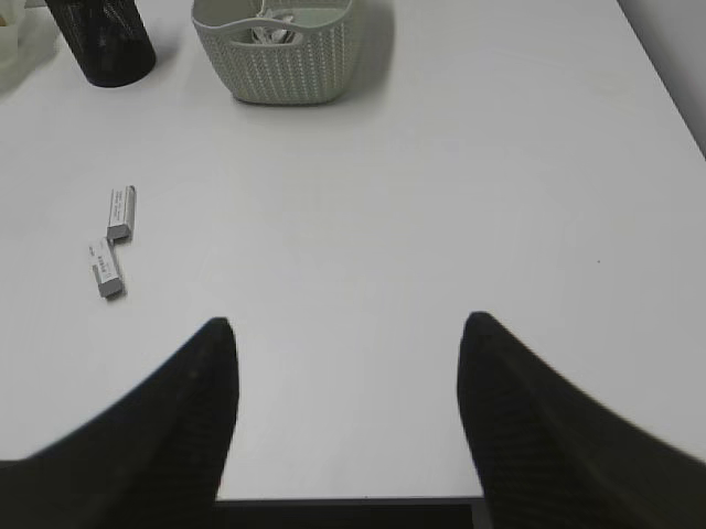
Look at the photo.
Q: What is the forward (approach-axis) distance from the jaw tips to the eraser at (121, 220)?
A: 314mm
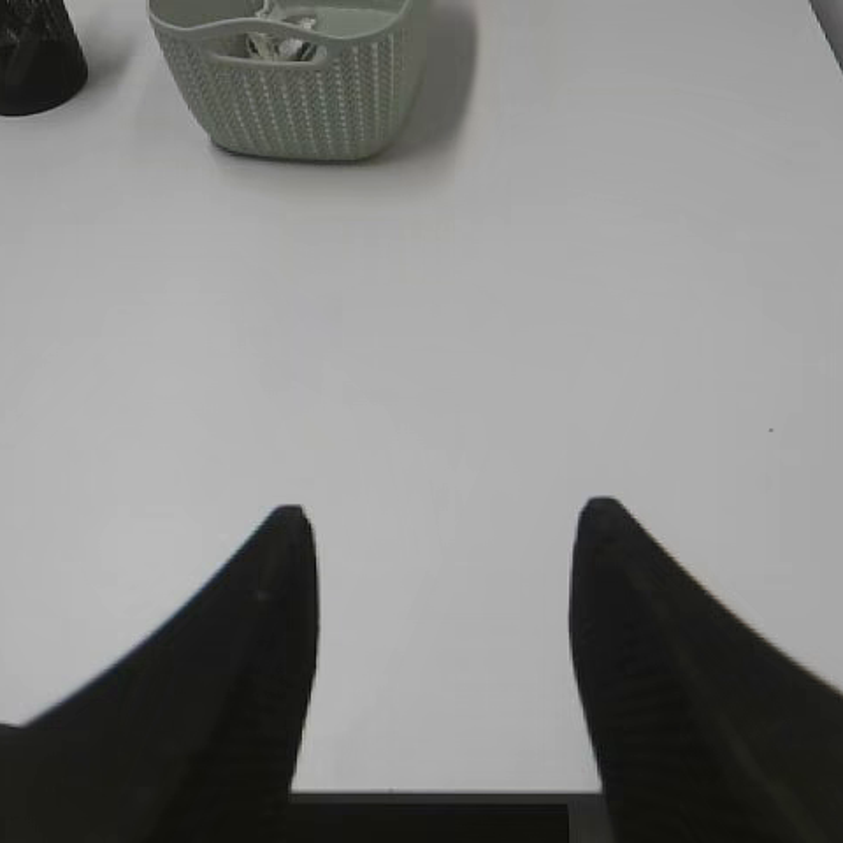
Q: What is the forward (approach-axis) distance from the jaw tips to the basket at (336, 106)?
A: 410mm
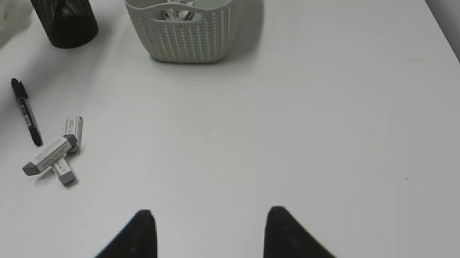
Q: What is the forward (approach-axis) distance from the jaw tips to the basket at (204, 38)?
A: 411mm
